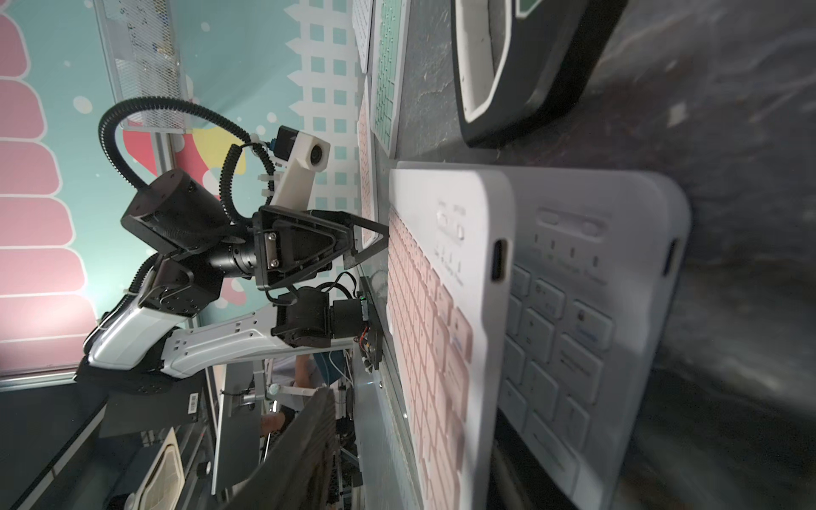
depth reading for the pink-keyed keypad at (x=434, y=333): 11 cm
the pink-keyed keypad at (x=434, y=333) left/right of gripper: right
Own-frame vertical fingertip shift toward the pink-keyed keypad at (x=434, y=333): up
